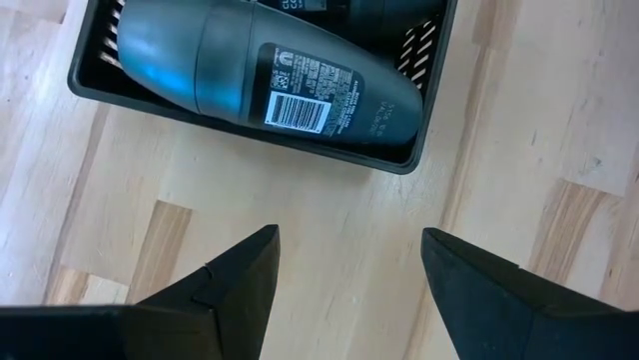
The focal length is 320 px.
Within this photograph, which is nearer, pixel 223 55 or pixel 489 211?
pixel 223 55

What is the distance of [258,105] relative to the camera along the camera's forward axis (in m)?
0.120

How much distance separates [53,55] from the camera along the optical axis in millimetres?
205

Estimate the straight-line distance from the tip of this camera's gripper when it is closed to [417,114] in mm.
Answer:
58

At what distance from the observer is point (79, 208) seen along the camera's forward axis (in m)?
0.199

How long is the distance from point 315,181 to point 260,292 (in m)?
0.120

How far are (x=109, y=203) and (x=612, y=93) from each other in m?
0.321

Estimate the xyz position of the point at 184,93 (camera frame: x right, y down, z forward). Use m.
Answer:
(-0.051, -0.033, 0.118)

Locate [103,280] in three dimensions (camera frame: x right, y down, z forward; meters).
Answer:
(-0.135, 0.060, 0.197)

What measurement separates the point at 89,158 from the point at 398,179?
0.634ft

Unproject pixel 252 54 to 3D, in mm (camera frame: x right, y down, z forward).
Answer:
(-24, -45, 112)

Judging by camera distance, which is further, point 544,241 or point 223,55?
point 544,241

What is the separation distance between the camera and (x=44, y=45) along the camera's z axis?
8.08 inches

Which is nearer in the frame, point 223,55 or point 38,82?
point 223,55

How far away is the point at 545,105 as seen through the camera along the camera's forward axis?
199 mm

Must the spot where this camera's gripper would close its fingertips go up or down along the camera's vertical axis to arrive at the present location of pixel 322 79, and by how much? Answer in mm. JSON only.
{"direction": "up", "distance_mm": 57}

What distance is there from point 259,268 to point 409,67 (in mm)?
137

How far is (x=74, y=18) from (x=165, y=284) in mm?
180

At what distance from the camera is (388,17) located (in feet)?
0.454

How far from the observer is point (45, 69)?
20.4cm

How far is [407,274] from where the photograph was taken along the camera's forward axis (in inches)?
7.68

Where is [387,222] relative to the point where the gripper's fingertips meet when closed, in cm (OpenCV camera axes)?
(3.0, 0.5, 8.7)

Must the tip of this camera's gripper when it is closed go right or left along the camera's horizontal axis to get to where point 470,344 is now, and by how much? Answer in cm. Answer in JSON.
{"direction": "right", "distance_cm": 2.6}

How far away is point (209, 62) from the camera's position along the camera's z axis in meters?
0.112

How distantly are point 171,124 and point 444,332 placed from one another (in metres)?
0.211
